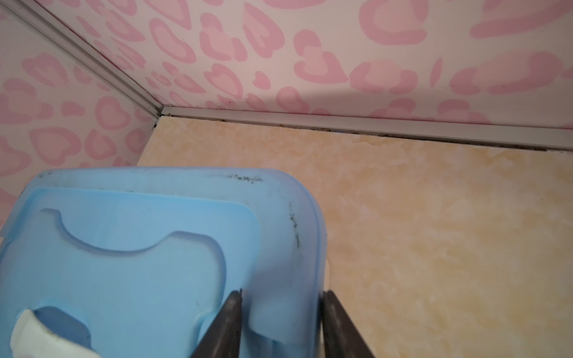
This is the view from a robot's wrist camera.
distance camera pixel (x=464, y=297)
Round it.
20 cm, roughly.
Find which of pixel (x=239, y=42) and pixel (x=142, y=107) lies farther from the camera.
Probably pixel (x=142, y=107).
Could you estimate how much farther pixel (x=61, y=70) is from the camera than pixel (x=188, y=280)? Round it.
About 30 cm.
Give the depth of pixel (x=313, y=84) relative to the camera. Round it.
Around 31 cm.
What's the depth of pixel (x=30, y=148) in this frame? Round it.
Approximately 39 cm.
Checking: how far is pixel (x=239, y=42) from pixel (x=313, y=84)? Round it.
Roughly 11 cm.
